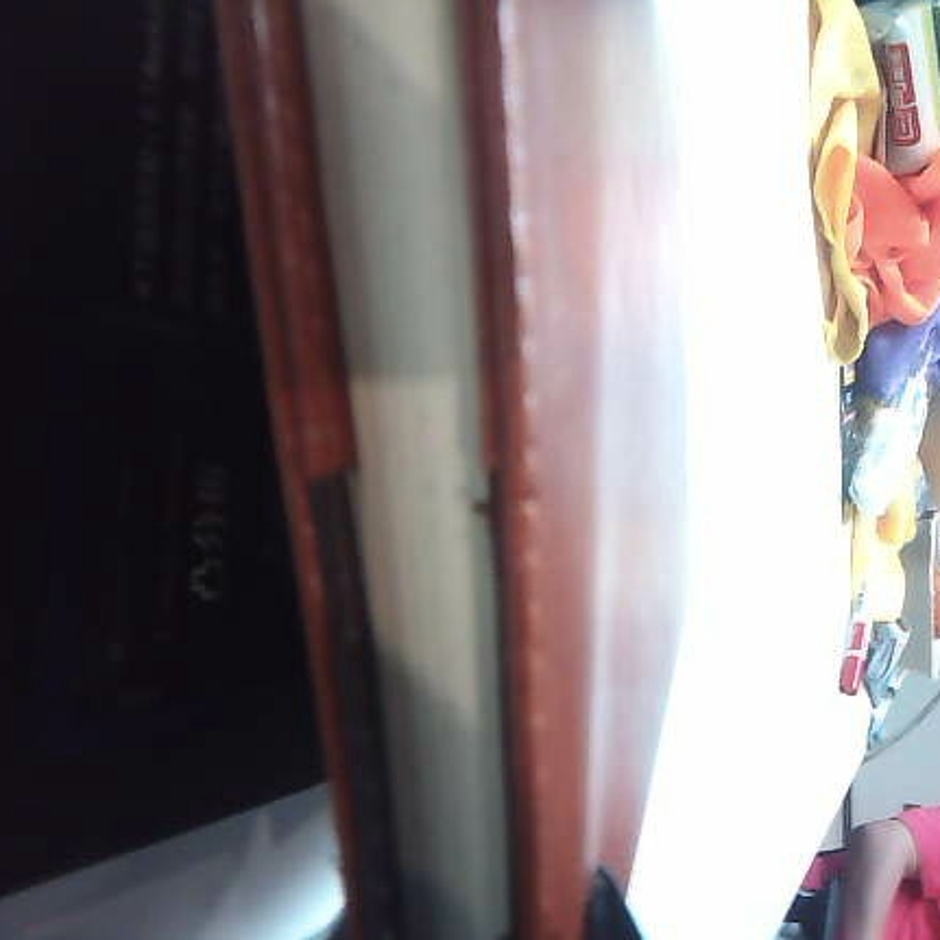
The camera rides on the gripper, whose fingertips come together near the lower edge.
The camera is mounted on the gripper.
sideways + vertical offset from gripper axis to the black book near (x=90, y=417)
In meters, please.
You'd move 0.053m left and 0.029m up.
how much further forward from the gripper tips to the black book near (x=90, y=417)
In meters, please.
Still 0.047m.
